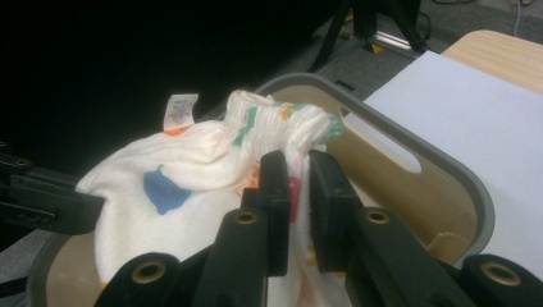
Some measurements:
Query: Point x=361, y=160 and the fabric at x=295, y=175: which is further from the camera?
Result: point x=361, y=160
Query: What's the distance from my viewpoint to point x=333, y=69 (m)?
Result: 1.366 metres
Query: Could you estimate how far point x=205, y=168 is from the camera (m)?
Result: 0.149 metres
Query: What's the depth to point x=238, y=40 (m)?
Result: 1.124 metres
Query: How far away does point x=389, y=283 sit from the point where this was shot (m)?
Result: 0.051 metres
